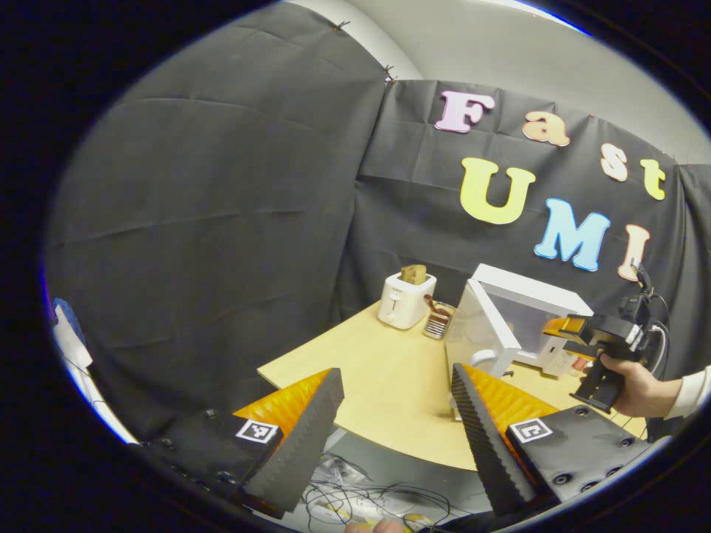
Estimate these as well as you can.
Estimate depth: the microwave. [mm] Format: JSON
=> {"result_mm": 538}
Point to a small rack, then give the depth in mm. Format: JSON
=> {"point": [438, 320], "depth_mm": 716}
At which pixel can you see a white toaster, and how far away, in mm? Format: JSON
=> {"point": [405, 300], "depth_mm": 737}
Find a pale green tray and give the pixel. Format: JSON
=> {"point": null}
